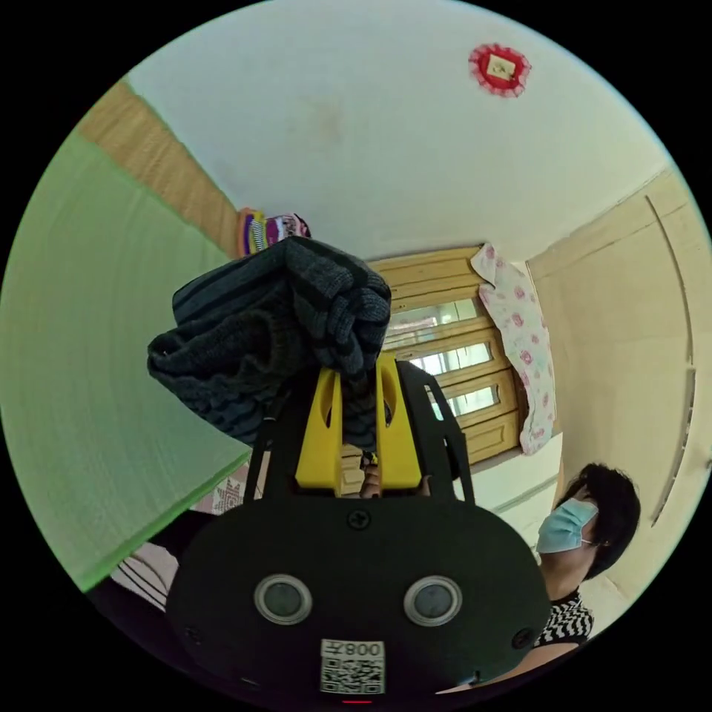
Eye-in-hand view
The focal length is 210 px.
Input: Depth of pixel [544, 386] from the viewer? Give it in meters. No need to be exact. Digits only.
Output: 1.39
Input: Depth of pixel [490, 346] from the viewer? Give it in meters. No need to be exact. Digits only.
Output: 1.55
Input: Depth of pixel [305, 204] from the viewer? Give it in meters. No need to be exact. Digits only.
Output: 0.80
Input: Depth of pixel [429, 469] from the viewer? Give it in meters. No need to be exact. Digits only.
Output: 0.06
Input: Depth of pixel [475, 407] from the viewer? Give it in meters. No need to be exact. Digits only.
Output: 1.62
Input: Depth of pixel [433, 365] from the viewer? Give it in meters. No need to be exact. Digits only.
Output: 1.63
